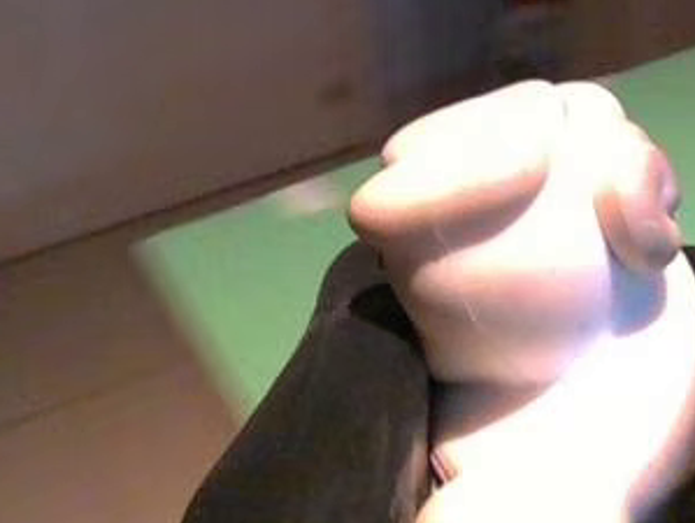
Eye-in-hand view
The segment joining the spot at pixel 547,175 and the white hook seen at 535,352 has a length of 0.013 metres.
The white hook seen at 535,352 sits 0.068 metres from the camera.
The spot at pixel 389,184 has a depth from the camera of 0.071 metres.
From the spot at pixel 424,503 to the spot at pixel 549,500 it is 0.009 metres.
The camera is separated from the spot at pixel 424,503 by 0.068 metres.
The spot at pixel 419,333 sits 0.073 metres from the camera.
